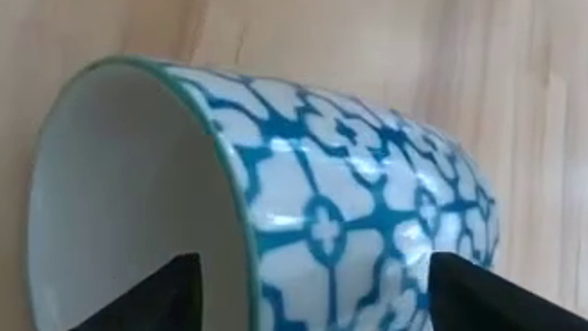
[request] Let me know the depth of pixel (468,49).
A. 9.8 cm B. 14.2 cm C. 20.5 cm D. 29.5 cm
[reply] D. 29.5 cm
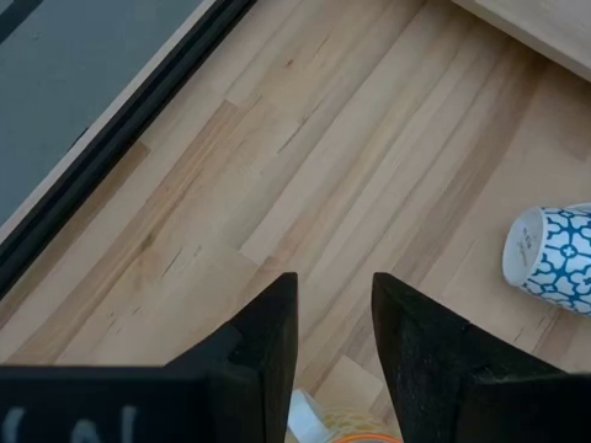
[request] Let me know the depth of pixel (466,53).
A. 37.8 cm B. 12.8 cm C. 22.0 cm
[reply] A. 37.8 cm
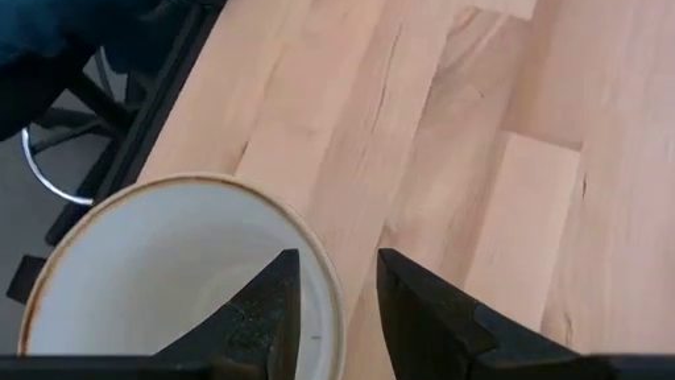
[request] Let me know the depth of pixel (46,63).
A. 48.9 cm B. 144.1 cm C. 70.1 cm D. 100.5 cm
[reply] A. 48.9 cm
